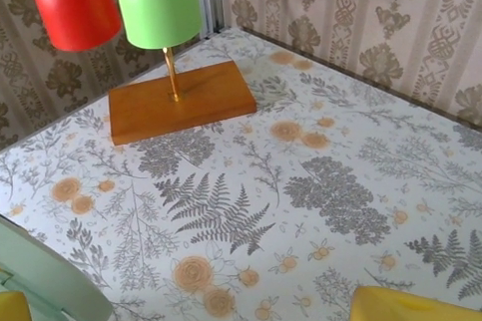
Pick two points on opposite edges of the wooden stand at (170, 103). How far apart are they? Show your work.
True size ≈ 20.9 cm
Edges: (111, 118), (247, 85)
Size in pixels = √((247 − 111)² + (118 − 85)²) = 140 px
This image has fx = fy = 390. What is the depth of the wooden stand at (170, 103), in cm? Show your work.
Distance from the camera = focal length × true size / size in pixels = 390 × 20.9 / 140 = 58.2 cm
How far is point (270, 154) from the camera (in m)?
0.51
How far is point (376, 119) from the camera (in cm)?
51.9
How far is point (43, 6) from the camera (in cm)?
39.8
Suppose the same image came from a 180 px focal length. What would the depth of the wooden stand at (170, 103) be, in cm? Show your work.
Distance from the camera = focal length × true size / size in pixels = 180 × 20.9 / 140 = 26.9 cm
